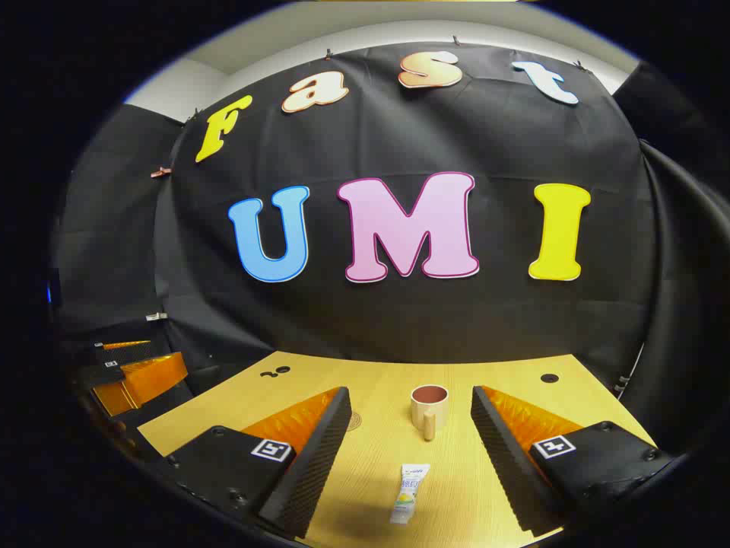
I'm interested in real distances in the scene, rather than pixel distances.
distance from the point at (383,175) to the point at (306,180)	9.1 inches.
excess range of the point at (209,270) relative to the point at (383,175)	8.9 inches.
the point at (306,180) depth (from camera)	26.1 inches.
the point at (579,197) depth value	18.0 inches.
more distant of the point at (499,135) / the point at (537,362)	The point at (537,362).
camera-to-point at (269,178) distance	26.7 inches.
